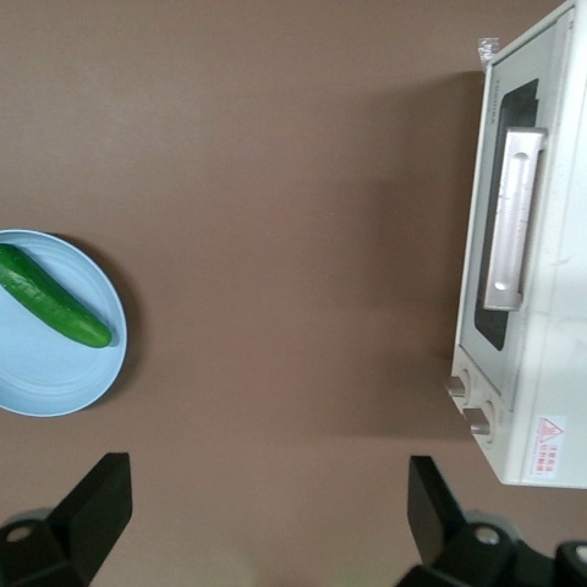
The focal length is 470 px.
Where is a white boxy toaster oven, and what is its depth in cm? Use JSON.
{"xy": [570, 384], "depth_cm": 35.1}
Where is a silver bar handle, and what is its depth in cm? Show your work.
Pixel: (525, 143)
Opposite edges: (500, 309), (527, 129)
Size in the image = sqrt((527 - 500)^2 + (309 - 129)^2) = 182 px
True size ≈ 13.1 cm
Depth = focal length * true size / size in the image = 470 * 13.1 / 182 = 33.8 cm
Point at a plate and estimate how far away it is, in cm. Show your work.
Pixel: (22, 366)
Opposite edges: (29, 230), (29, 415)
Size in the image = 415 - 230 = 185 px
True size ≈ 22.2 cm
Depth = focal length * true size / size in the image = 470 * 22.2 / 185 = 56.4 cm
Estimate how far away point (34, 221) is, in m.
0.533
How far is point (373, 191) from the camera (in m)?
0.522
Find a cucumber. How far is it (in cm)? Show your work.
Pixel: (16, 272)
Opposite edges: (33, 313), (59, 284)
Size in the image = sqrt((59 - 33)^2 + (313 - 284)^2) = 39 px
True size ≈ 4.1 cm
Depth = focal length * true size / size in the image = 470 * 4.1 / 39 = 49.4 cm
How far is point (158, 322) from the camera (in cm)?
55.9
